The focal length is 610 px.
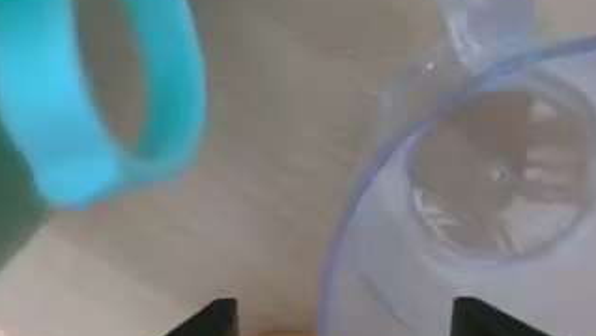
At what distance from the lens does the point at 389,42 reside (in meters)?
0.158

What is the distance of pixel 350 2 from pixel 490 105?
0.147 feet

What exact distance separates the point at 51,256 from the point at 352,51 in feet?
0.363

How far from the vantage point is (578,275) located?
0.170 m

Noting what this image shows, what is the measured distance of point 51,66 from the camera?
88 millimetres

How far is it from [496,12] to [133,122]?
100mm

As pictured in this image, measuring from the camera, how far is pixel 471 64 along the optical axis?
15.8 centimetres

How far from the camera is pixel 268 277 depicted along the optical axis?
0.590 feet

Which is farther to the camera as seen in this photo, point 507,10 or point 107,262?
point 107,262

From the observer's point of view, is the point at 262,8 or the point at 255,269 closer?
the point at 262,8

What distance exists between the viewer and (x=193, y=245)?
180 mm

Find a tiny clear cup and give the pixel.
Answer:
[531,236]

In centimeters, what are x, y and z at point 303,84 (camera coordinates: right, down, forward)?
(0.1, -2.2, 16.3)

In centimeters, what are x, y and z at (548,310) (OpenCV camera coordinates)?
(7.3, 4.2, 17.3)

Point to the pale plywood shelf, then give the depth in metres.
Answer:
(251,126), 0.168 metres

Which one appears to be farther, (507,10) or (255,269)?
(255,269)

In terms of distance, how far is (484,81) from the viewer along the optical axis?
0.158m

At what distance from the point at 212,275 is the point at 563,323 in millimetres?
105

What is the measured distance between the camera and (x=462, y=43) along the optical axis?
157mm
